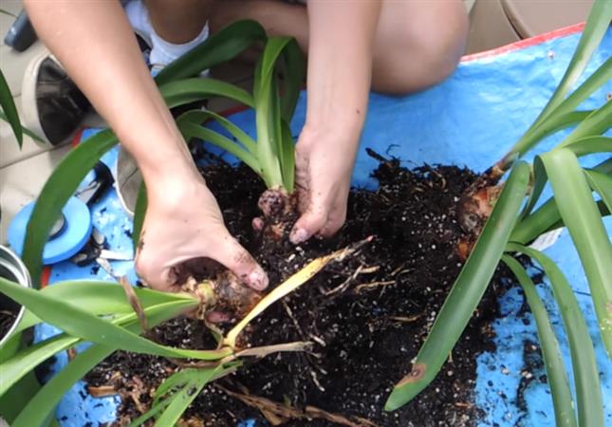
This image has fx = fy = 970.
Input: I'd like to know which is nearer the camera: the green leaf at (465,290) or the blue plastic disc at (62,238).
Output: The green leaf
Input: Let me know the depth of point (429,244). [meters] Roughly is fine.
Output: 1.19 m
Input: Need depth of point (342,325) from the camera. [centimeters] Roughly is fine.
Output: 113 cm
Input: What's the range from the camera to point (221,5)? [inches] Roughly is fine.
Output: 54 in
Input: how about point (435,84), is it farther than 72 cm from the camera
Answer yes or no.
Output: Yes
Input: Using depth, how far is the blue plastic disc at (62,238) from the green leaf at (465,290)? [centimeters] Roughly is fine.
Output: 60 cm
